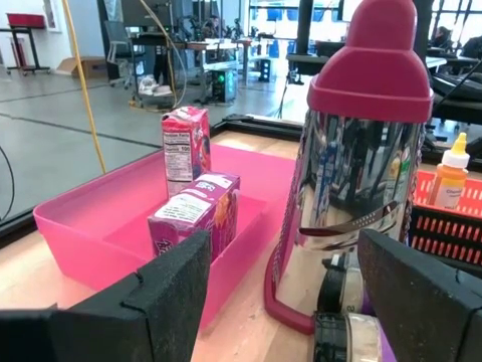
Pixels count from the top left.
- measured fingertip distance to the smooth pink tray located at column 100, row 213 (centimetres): 31.2
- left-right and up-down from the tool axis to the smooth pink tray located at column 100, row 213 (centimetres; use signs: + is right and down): -18.1, 9.9
